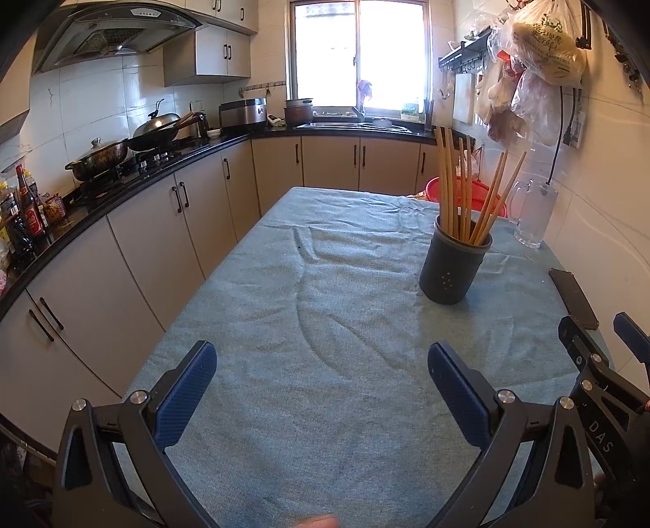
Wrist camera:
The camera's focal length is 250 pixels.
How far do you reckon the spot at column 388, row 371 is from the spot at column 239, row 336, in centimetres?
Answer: 17.1 centimetres
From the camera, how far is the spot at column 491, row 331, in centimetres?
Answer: 26.9 centimetres
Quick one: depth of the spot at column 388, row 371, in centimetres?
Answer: 23.8 centimetres
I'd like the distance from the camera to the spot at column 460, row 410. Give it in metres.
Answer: 0.073 metres
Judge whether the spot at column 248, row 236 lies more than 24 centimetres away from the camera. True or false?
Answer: True
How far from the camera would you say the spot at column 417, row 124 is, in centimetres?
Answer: 158.3 centimetres
